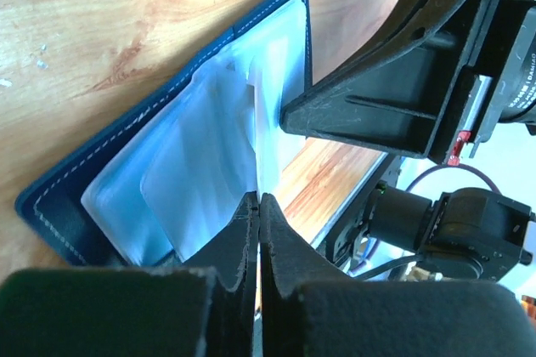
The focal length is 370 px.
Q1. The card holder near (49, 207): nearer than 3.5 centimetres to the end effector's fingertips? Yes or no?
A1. No.

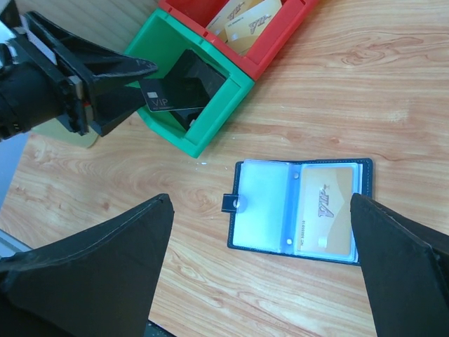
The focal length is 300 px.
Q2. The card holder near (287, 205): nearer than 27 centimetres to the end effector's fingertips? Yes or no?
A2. Yes.

